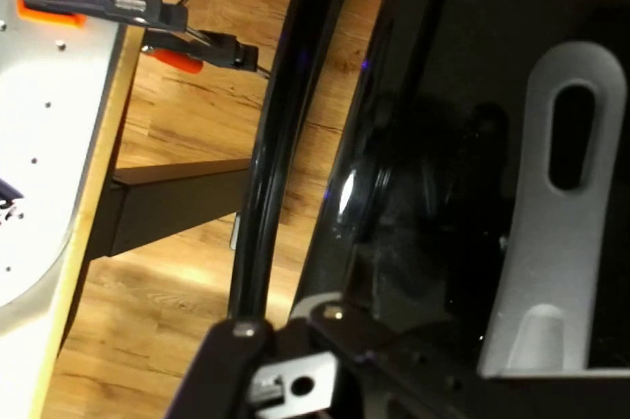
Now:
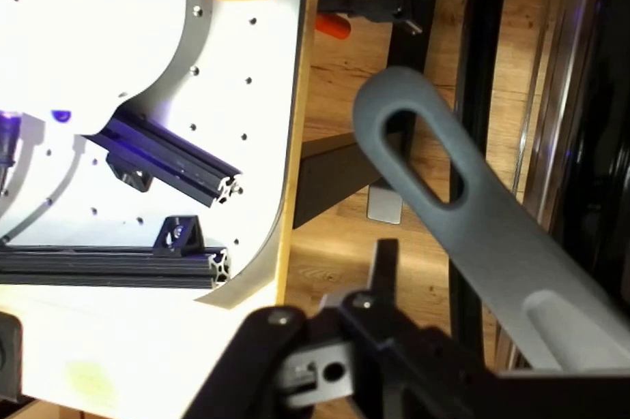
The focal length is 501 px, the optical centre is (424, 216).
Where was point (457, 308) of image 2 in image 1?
hidden
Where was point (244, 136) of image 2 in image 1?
[34, 160]
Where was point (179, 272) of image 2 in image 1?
out of view
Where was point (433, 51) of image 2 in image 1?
[322, 93]
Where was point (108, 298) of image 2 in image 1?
out of view
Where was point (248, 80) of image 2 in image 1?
[47, 105]
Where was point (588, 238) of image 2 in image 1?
hidden
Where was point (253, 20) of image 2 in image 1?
[62, 47]
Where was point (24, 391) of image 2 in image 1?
out of view
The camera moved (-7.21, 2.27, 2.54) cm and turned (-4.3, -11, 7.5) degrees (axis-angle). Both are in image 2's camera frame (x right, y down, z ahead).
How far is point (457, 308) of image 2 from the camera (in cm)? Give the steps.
Same point in image 1: hidden, so can't triangulate
Depth ~ 33.0 cm
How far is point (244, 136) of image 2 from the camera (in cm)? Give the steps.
Same point in image 1: (34, 160)
Lens distortion: small
With the camera's turn undone = (34, 160) rotated by (4.3, 11, -7.5) degrees = (162, 171)
Disparity in x = 162 - 244 = -82 px
Pixels from centre = 162 - 424 = -262 px
Depth = (focal length * move right - pixels from centre * move ahead) / disparity = (501 * (-7.21) - (-262) * 2.54) / (-82) = (-3612.21 - (-665.48)) / (-82) = -2946.73 / (-82) = 35.9 cm
